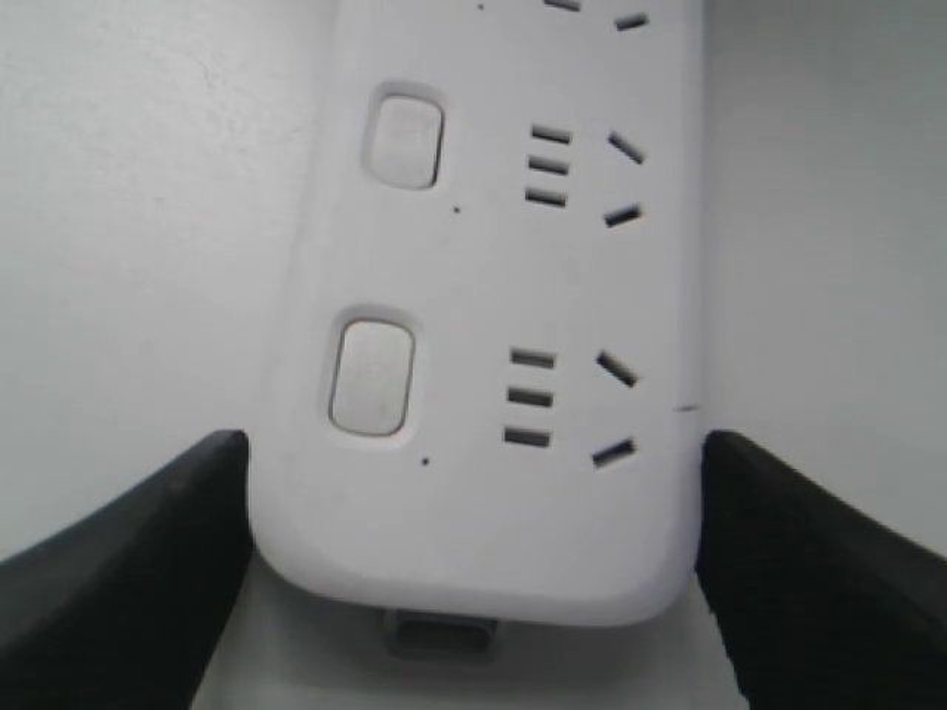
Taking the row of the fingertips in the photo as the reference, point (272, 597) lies below it.
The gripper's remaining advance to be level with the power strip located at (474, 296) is 0.4 in.
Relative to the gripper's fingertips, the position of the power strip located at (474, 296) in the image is higher.
